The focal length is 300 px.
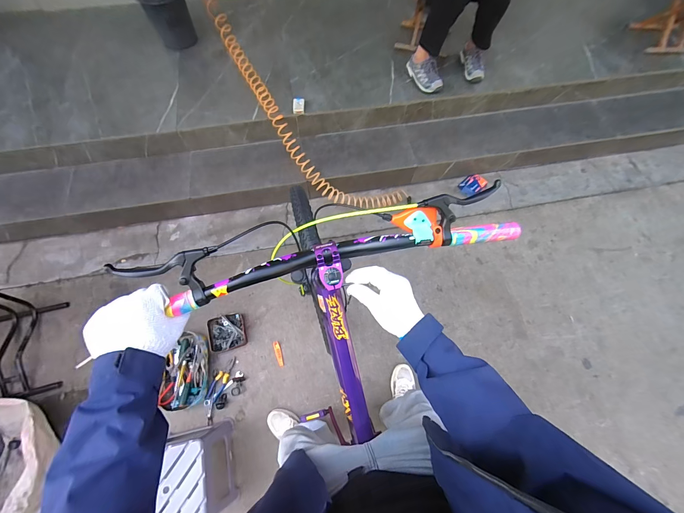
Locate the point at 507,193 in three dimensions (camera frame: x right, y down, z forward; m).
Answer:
(0.893, -0.343, 1.611)

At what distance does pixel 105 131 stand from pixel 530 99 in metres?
2.15

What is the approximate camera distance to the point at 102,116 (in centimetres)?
143.5

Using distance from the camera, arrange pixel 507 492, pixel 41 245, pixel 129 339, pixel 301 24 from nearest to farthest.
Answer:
pixel 507 492, pixel 129 339, pixel 41 245, pixel 301 24

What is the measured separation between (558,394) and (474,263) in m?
0.66

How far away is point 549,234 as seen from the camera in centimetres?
153.9

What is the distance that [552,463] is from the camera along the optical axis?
1.013 ft

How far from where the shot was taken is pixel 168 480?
0.96 m

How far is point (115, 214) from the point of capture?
146.2cm

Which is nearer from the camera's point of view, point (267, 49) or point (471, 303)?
point (471, 303)

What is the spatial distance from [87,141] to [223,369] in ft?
4.06

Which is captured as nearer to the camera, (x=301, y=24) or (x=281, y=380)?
(x=281, y=380)

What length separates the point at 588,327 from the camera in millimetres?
1364

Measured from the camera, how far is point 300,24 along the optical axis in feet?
5.43

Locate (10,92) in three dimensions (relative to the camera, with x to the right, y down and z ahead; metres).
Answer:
(-1.622, -0.802, 1.462)

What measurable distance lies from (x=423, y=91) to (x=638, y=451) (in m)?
1.82

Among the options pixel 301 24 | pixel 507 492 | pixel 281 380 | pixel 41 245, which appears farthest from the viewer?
pixel 301 24

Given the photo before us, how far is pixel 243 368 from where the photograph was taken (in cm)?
131.3

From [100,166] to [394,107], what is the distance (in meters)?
1.51

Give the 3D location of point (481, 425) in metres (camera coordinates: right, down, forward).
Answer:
(0.185, 0.224, 0.396)

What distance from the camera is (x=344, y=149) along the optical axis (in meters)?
1.54

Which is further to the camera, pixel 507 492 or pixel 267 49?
pixel 267 49

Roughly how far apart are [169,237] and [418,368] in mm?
1472
